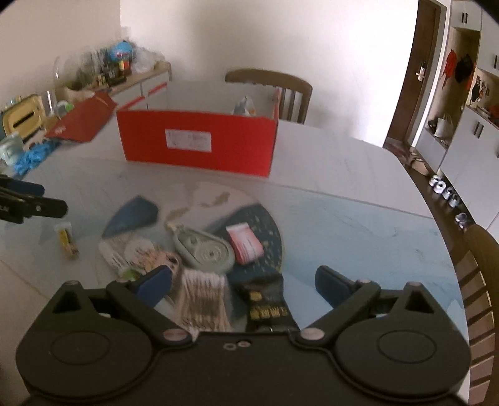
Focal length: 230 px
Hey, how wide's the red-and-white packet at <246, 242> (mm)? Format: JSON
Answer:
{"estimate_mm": 30}
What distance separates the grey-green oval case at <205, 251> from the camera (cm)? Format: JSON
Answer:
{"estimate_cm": 25.6}
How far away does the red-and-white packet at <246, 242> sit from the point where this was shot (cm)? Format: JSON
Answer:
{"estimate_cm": 25.8}
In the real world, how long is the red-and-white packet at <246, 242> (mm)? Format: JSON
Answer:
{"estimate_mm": 46}
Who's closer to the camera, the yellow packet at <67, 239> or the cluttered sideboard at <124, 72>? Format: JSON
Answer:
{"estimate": "yellow packet"}
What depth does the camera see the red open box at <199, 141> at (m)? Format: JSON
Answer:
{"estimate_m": 0.353}
